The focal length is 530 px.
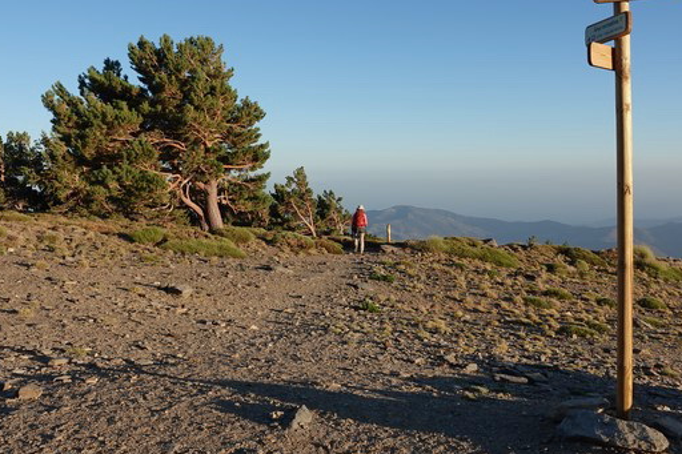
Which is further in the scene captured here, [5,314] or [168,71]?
[168,71]

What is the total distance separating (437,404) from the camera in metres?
7.11

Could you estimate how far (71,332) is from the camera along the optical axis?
978 cm

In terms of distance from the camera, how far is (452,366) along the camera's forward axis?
914 centimetres

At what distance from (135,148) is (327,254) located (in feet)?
36.7

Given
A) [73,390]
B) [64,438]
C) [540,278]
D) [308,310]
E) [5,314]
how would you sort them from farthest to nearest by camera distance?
[540,278] > [308,310] > [5,314] > [73,390] > [64,438]

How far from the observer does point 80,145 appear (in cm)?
2705

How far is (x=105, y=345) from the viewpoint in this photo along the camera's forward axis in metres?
9.18

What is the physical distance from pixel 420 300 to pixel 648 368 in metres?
6.56

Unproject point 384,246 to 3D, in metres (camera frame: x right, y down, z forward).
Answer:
(2.16, 0.97, 27.22)

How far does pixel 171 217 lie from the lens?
3021cm

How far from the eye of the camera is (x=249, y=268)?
62.4 feet

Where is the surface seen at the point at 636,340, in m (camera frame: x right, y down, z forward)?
(6.73, 2.56, 12.57)

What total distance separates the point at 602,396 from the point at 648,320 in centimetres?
863

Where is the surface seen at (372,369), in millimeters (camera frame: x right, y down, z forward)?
(487, 2264, 8701)

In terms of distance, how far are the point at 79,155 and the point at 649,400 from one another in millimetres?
28139

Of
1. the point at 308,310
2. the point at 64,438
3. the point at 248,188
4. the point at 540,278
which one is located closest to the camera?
the point at 64,438

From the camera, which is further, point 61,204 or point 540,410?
point 61,204

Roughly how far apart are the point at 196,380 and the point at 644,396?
20.8 ft

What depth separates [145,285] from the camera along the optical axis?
1449 cm

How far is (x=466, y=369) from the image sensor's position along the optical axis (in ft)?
29.4

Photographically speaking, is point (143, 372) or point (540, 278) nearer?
point (143, 372)

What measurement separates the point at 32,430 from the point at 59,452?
25.8 inches
